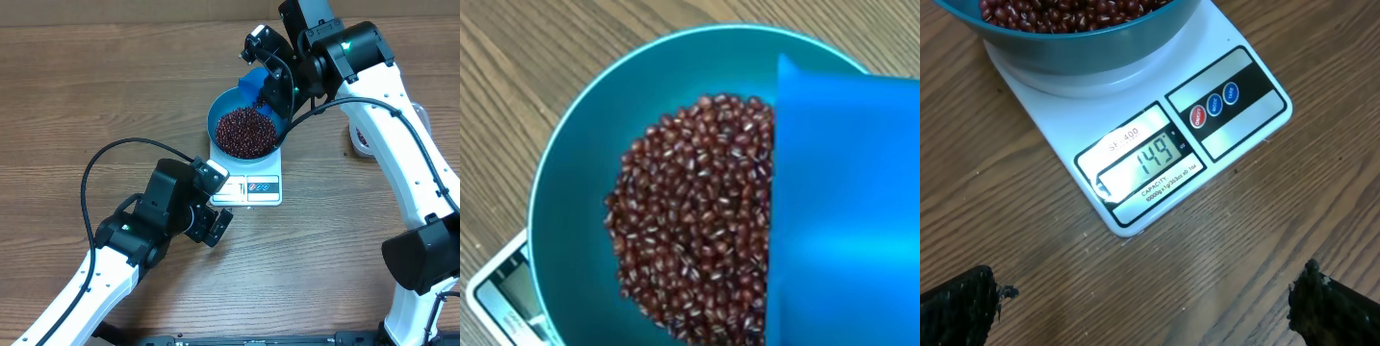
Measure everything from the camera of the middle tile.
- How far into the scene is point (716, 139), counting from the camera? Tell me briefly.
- Somewhere near 265 mm.
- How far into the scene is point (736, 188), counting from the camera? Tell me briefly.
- Somewhere near 261 mm.
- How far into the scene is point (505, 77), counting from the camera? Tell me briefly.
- Somewhere near 348 mm.
